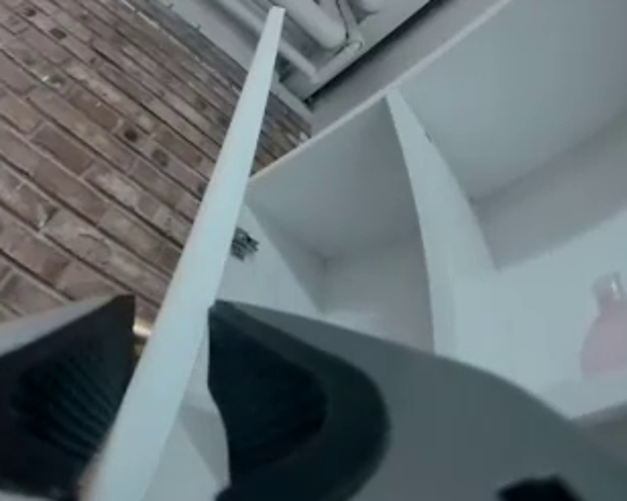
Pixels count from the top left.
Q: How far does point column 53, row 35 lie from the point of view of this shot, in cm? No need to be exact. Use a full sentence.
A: Point column 53, row 35 appears at a camera distance of 36cm.
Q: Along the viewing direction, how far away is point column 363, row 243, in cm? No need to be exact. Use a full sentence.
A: Point column 363, row 243 is at a depth of 57cm.
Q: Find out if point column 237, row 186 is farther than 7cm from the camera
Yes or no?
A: Yes.
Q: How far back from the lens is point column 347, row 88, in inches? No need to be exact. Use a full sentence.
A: The estimated depth of point column 347, row 88 from the camera is 43in.
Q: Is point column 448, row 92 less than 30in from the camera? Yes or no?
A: Yes.
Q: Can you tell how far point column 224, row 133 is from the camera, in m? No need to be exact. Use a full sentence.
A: From where the picture was taken, point column 224, row 133 is about 0.72m away.
